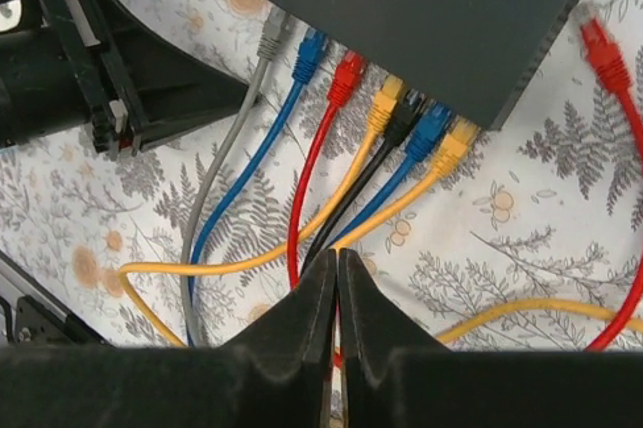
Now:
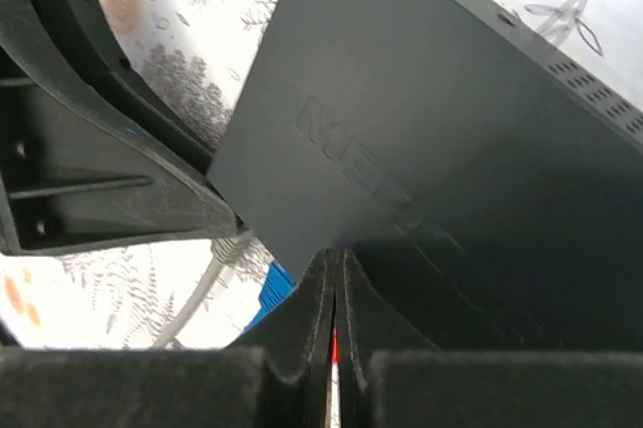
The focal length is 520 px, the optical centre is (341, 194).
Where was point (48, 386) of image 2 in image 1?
on the gripper
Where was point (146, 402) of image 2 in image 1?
on the gripper
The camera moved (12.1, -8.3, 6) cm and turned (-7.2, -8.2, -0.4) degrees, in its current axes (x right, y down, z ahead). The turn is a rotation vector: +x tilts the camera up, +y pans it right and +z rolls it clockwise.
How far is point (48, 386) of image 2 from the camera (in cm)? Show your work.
Match in image 1: it moves with the camera, so can't triangulate
Depth ≈ 3.3 cm
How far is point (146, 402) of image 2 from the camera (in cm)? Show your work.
Match in image 1: it moves with the camera, so can't triangulate
Depth ≈ 3.2 cm
